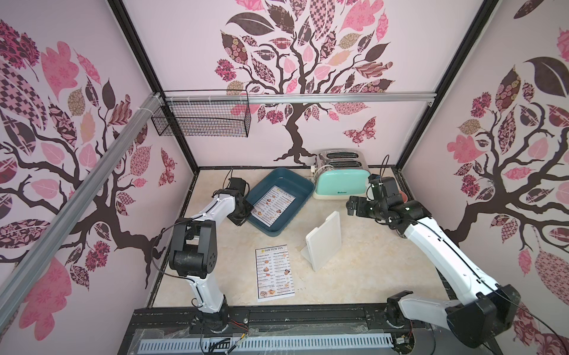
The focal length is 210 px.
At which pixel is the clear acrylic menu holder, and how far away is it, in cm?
(323, 242), 75.5 cm
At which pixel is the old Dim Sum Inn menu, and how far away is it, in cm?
(273, 270), 87.1 cm
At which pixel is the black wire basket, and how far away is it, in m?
(201, 114), 0.967 m
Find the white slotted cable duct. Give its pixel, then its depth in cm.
(387, 339), 71.9 cm
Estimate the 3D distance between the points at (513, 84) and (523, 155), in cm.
21.8
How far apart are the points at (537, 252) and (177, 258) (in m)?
0.94
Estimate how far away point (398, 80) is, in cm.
92.6
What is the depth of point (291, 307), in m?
0.78
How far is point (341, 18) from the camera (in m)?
0.74
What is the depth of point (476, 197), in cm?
77.4
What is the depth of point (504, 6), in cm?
68.7
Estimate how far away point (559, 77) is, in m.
0.54
